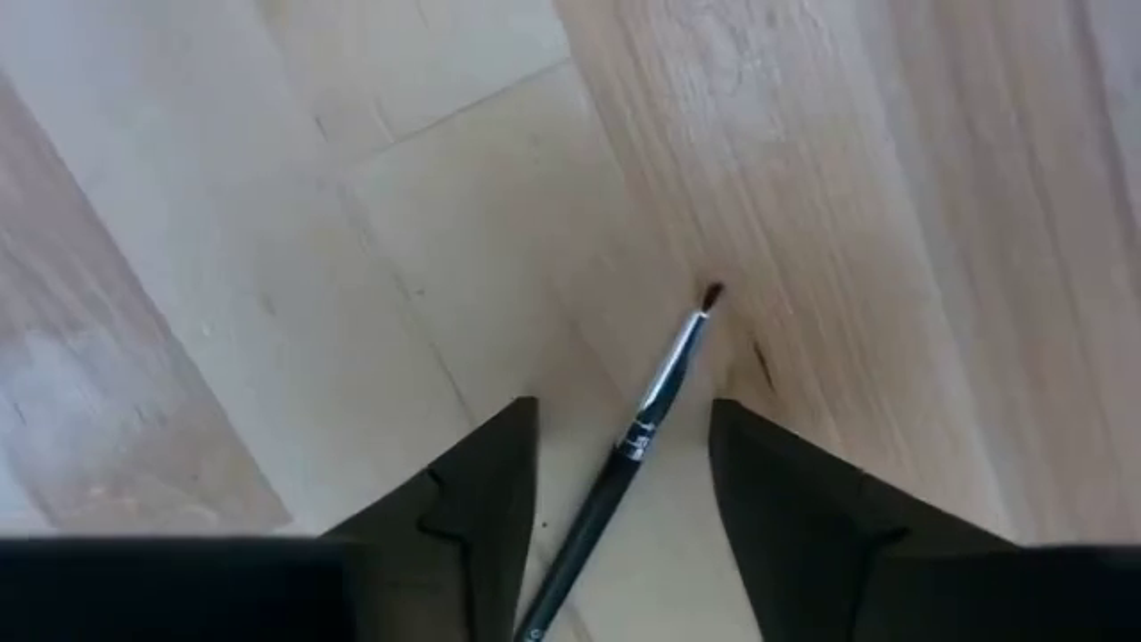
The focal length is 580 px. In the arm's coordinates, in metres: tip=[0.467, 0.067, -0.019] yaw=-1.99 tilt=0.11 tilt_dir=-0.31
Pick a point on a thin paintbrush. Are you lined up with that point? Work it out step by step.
Thin paintbrush: pixel (632, 446)
Where the gripper would land: (628, 422)
Error right in the picture ~ 0.000 m
Error up in the picture ~ -0.001 m
Picture right, in the arm's axes = (cos(yaw), sin(yaw)) = (cos(-1.99), sin(-1.99)) = (-0.407, -0.913)
Picture up, in the arm's axes = (-sin(yaw), cos(yaw)) = (0.913, -0.407)
Move = error right * picture right + error up * picture up = 0.000 * (-0.407, -0.913) + (-0.001) * (0.913, -0.407) = (-0.001, 0.000) m
New position = tip + move = (0.467, 0.067) + (-0.001, 0.000) = (0.466, 0.067) m
Length of the move = sqrt((-0.001)**2 + 0.000**2) = 0.001 m
Lined up (within 0.02 m)? 0.001 < 0.02, so yes
